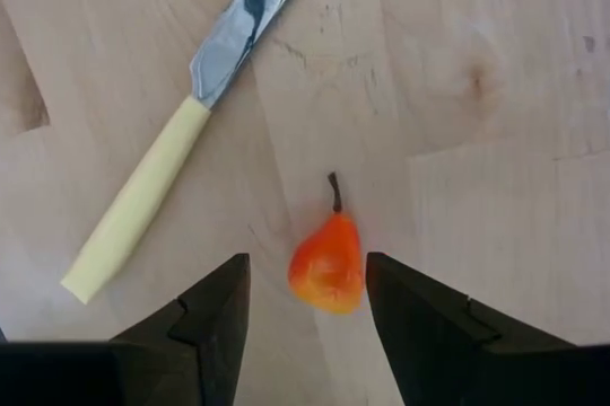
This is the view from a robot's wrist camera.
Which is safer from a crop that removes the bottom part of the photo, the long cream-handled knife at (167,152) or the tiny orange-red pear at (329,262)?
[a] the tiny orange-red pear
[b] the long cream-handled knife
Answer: [b] the long cream-handled knife
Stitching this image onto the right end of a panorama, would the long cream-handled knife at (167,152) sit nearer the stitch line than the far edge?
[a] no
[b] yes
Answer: [b] yes
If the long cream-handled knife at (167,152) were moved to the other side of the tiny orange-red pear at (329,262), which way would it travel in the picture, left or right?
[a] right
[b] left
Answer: [a] right
